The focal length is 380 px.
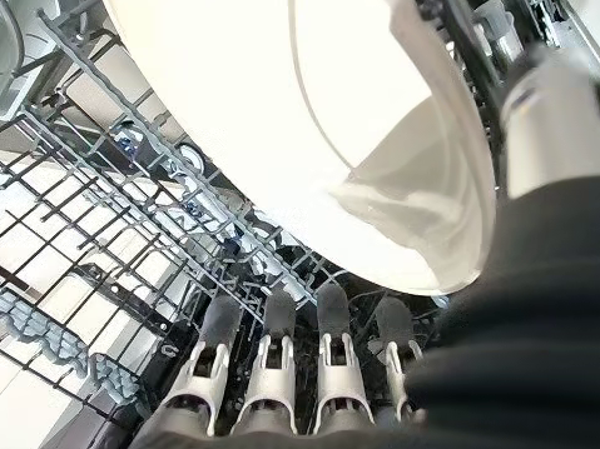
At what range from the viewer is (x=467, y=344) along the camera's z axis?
0.191 feet

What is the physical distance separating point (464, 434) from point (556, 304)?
22mm

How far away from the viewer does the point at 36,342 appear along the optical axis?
36.6 centimetres

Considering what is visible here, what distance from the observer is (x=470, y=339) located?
59 mm

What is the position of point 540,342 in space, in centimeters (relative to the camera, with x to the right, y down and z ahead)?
(3.3, 1.6, 5.2)

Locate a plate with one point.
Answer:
(283, 89)

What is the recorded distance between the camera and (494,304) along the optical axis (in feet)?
0.19

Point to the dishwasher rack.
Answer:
(20, 191)

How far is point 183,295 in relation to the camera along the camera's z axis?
47.2cm

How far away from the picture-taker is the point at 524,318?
0.182ft

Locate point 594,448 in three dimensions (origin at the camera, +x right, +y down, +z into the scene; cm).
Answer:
(3.4, 2.6, 4.4)

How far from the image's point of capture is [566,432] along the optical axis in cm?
4.6

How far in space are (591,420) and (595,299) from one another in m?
0.02

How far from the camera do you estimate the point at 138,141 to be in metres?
0.31
